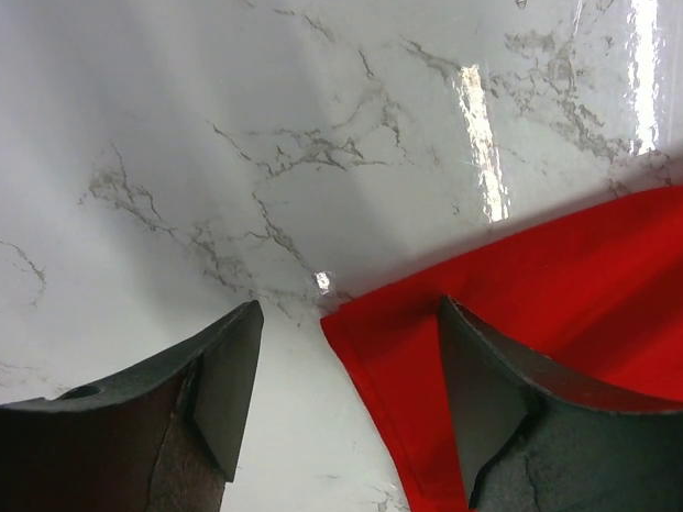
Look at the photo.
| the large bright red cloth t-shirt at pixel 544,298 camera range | 0.156 m. |
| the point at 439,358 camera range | 0.168 m. |
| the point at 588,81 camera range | 0.128 m. |
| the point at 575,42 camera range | 0.122 m. |
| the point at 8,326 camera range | 0.144 m. |
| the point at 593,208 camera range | 0.148 m. |
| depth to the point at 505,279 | 0.153 m. |
